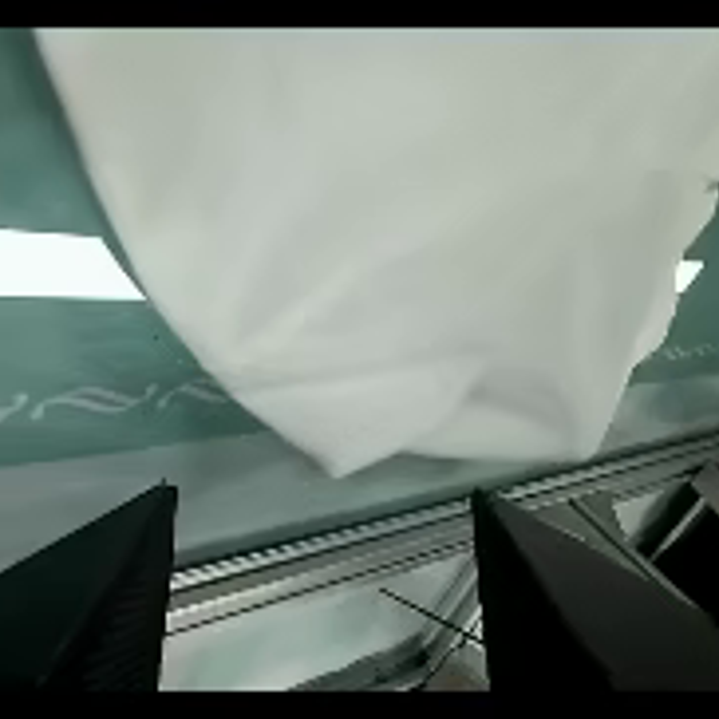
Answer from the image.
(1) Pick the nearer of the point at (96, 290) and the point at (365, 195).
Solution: Of the point at (96, 290) and the point at (365, 195), the camera is closer to the point at (96, 290).
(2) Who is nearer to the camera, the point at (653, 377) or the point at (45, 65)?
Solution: Weighing the point at (653, 377) against the point at (45, 65) for camera distance, the nearer is the point at (45, 65).
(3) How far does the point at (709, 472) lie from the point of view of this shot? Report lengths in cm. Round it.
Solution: The range from the camera to the point at (709, 472) is 60 cm.
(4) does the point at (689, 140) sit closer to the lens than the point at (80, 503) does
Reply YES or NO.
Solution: NO
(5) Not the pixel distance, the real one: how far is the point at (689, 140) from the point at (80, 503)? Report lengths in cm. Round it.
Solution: A string stretched from the point at (689, 140) to the point at (80, 503) would measure 25 cm.
